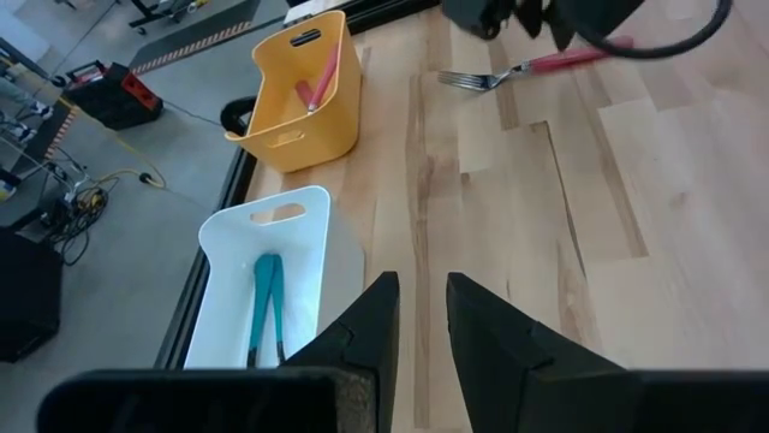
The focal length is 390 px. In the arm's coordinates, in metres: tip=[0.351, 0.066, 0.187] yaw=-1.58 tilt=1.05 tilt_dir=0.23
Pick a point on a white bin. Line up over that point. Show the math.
White bin: at (310, 238)
Going straight down, the gripper lands at: (518, 418)
Error right in the picture ≈ -0.162 m
Error up in the picture ≈ 0.166 m
Picture right, in the arm's axes = (cos(yaw), sin(yaw)) = (cos(-1.58), sin(-1.58)) = (-0.009, -1.000)
Picture up, in the arm's axes = (-sin(yaw), cos(yaw)) = (1.000, -0.009)
Move = error right × picture right + error up × picture up = -0.162 × (-0.009, -1.000) + 0.166 × (1.000, -0.009) = (0.167, 0.161) m
Goal = tip + move = (0.351, 0.066) + (0.167, 0.161) = (0.518, 0.227) m
Length of the move = √(0.167² + 0.161²) = 0.232 m
Already lined up (within 0.02 m)? 0.232 ≥ 0.02, so no
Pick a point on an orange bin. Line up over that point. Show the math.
Orange bin: at (294, 138)
Going straight down, the gripper lands at: (518, 418)
Error right in the picture ≈ -0.172 m
Error up in the picture ≈ 0.271 m
Picture right, in the arm's axes = (cos(yaw), sin(yaw)) = (cos(-1.58), sin(-1.58)) = (-0.009, -1.000)
Picture up, in the arm's axes = (-sin(yaw), cos(yaw)) = (1.000, -0.009)
Move = error right × picture right + error up × picture up = -0.172 × (-0.009, -1.000) + 0.271 × (1.000, -0.009) = (0.273, 0.170) m
Goal = tip + move = (0.351, 0.066) + (0.273, 0.170) = (0.624, 0.236) m
Length of the move = √(0.273² + 0.170²) = 0.322 m
Already lined up (within 0.02 m)? 0.322 ≥ 0.02, so no
